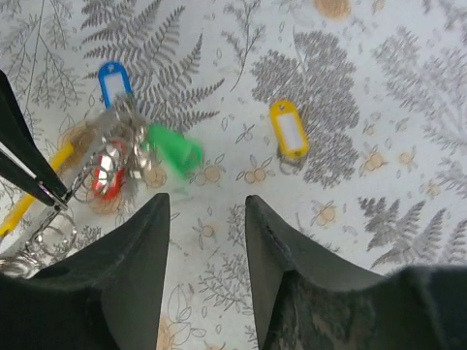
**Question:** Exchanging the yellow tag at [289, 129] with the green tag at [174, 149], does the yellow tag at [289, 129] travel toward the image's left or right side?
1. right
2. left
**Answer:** 2

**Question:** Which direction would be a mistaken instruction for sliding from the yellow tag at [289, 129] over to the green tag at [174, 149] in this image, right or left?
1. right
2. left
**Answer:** 1

